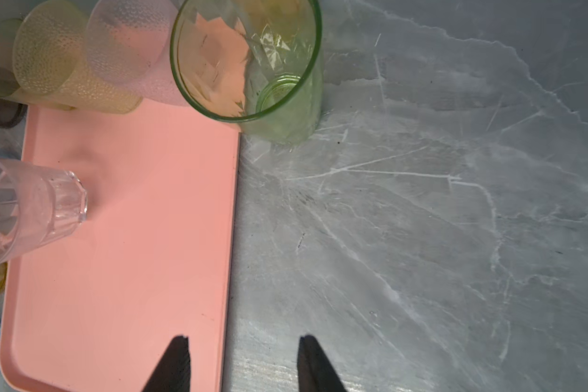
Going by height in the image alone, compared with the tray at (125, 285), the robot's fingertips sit lower.
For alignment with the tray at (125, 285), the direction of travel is left.
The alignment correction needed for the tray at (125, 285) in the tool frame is 13.1 centimeters to the left and 15.6 centimeters down.
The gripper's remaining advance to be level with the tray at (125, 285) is 18.3 centimeters.
